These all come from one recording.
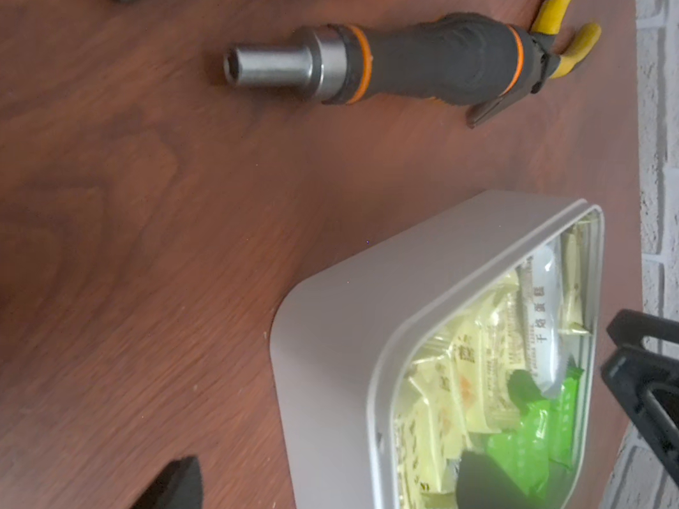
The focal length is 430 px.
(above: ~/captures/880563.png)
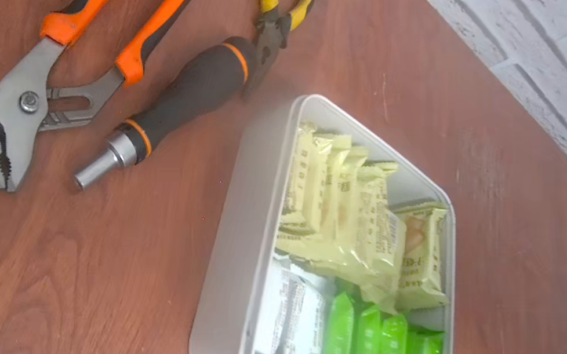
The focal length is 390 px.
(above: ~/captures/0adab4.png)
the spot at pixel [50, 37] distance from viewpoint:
194 mm
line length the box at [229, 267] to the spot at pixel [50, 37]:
165 mm
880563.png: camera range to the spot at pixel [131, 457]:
138 mm
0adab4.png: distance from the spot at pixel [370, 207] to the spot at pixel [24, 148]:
244 mm
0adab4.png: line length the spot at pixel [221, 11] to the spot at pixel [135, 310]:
218 mm
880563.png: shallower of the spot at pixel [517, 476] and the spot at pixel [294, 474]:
the spot at pixel [294, 474]
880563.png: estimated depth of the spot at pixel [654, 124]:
477 mm
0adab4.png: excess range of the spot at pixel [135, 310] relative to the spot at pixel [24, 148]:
41 mm
